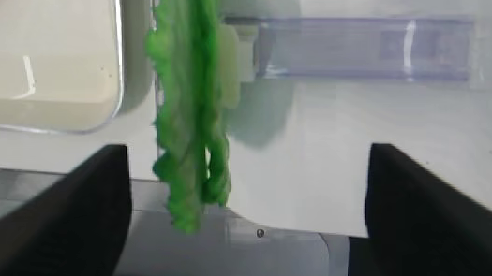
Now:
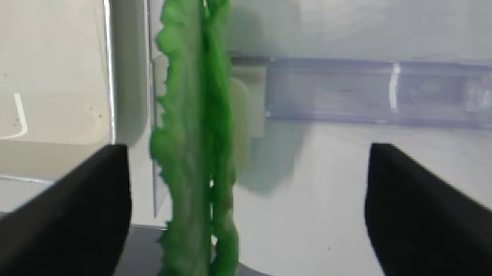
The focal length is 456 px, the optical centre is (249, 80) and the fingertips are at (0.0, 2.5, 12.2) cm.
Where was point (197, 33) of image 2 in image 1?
out of view
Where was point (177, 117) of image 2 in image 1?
[168, 23]
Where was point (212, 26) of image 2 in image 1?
out of view
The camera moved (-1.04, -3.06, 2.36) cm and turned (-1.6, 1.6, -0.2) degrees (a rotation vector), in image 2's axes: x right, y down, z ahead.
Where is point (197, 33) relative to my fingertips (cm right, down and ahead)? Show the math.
Match in image 1: out of view, so can't triangulate
Depth ≈ 14.0 cm
Right of the camera = (x − centre x) × depth / focal length = (197 − 249) × 14.0 / 456 = -1.6 cm
Down from the camera = (y − centre y) × depth / focal length = (33 − 80) × 14.0 / 456 = -1.4 cm
From the fingertips = (right, down, depth) − fingertips = (-1.6, -1.4, 14.0) − (0.0, 2.5, 12.2) = (-1.6, -3.9, 1.8) cm
Is that point where the fingertips would close? no
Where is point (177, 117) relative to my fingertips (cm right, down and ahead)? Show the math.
Match in image 1: (168, 23)
Lens distortion: small
With the camera's turn undone = (168, 23) rotated by (1.6, -1.6, 0.2) degrees = (155, 9)
Parallax in y = 9 − 117 = -108 px
Pixels from centre = 9 − 80 = -71 px
Depth = (focal length × move down − pixels from centre × move ahead) / parallax = (456 × (-3.06) − (-71) × 2.36) / (-108) = (-1395.36 − (-167.56)) / (-108) = -1227.8 / (-108) = 11.4 cm
Right of the camera = (x − centre x) × depth / focal length = (177 − 249) × 11.4 / 456 = -1.8 cm
Down from the camera = (y − centre y) × depth / focal length = (117 − 80) × 11.4 / 456 = 0.9 cm
From the fingertips = (right, down, depth) − fingertips = (-1.8, 0.9, 11.4) − (0.0, 2.5, 12.2) = (-1.8, -1.6, -0.8) cm
Is that point where the fingertips would close? maybe
